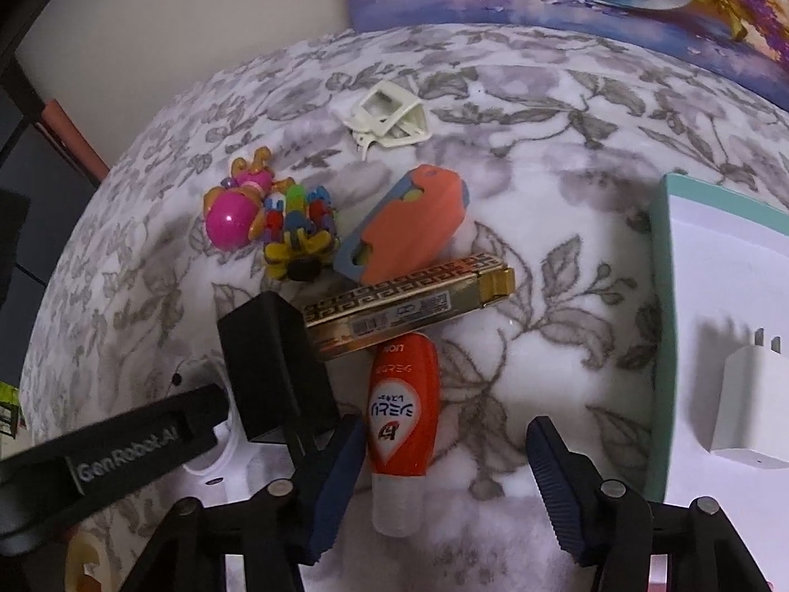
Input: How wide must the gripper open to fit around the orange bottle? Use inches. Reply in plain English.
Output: About 0.9 inches, judging by the image.
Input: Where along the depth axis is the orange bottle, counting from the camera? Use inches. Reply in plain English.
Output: It's about 4.7 inches away.
